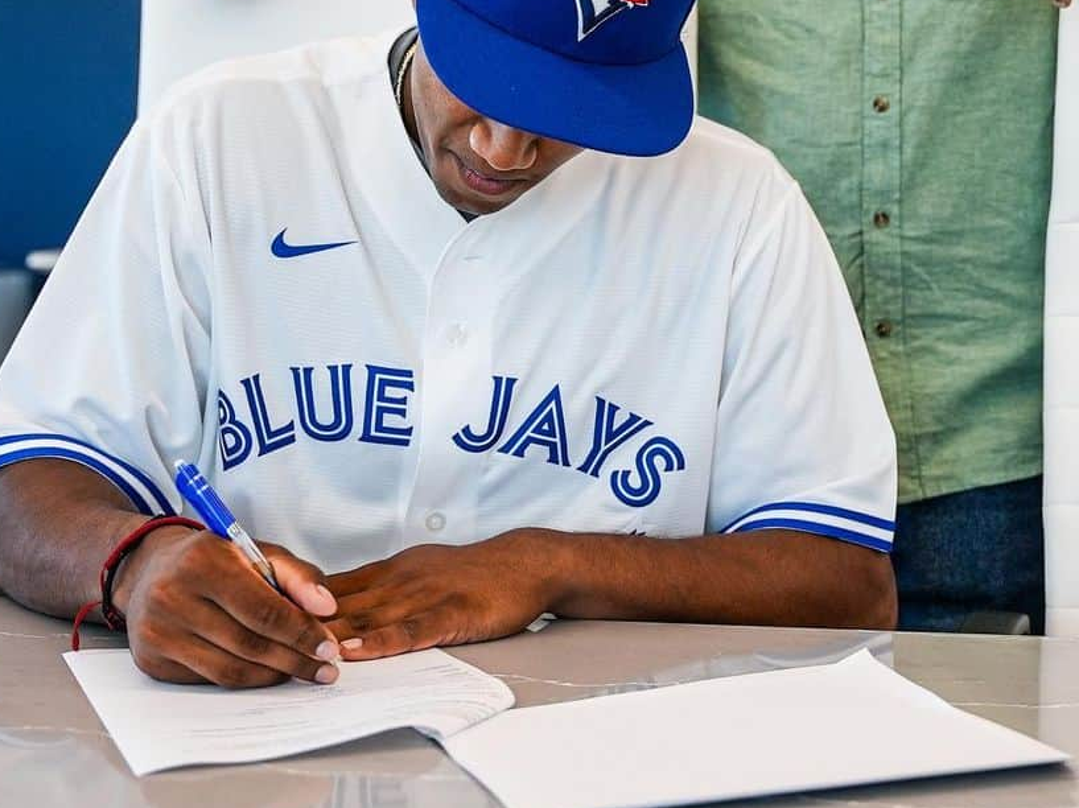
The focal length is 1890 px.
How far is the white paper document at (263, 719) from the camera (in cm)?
115.0
